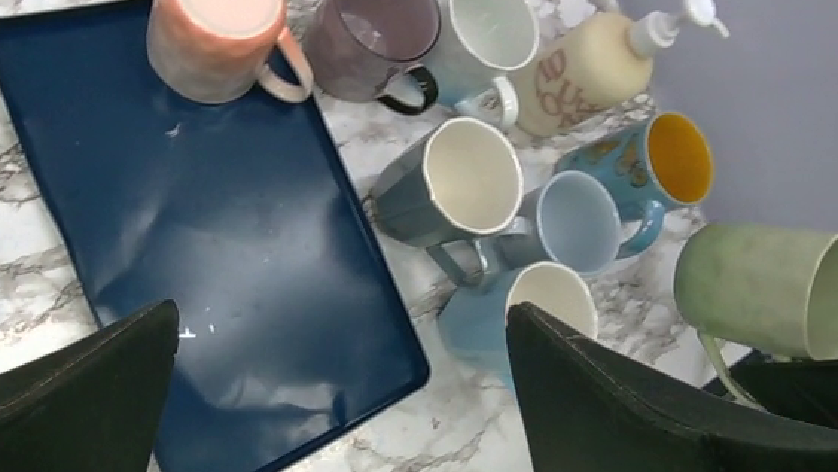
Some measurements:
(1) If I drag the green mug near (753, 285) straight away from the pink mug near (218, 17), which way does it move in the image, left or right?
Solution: right
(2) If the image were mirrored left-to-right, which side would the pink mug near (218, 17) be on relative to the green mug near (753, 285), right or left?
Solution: right
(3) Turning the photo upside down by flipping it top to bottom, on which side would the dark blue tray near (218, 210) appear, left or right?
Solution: left
